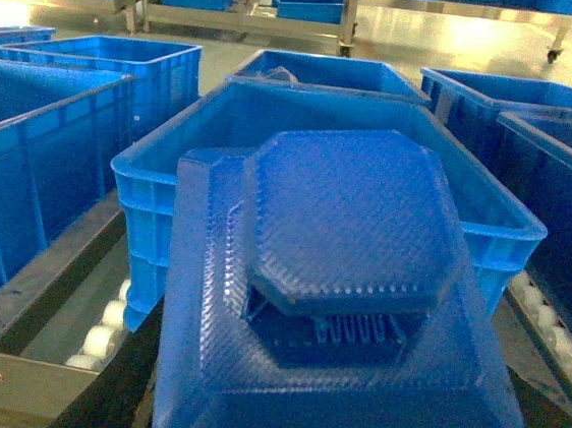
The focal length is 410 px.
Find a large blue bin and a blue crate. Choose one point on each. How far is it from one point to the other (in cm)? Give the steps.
Large blue bin: pixel (393, 82), depth ≈ 90.6 cm
Blue crate: pixel (26, 135), depth ≈ 39.9 cm
Offset across the image ≈ 55.1 cm
Depth offset = 90.6 - 39.9 = 50.7 cm
Straight-line distance = √(offset across the image² + depth offset²) = √(55.1² + 50.7²) = 74.9 cm
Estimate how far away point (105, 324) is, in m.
0.398
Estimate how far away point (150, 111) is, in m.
0.819
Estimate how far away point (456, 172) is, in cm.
43.7
